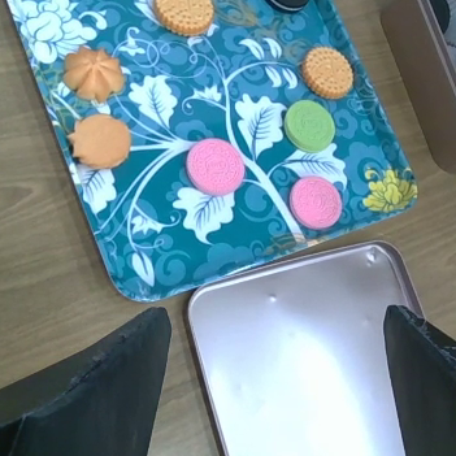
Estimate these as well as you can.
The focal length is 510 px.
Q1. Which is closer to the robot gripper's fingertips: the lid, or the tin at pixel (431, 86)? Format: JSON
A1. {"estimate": "lid"}

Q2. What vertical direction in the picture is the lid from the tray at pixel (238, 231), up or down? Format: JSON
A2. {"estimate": "down"}

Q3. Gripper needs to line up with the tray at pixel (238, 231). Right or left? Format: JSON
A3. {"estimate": "left"}

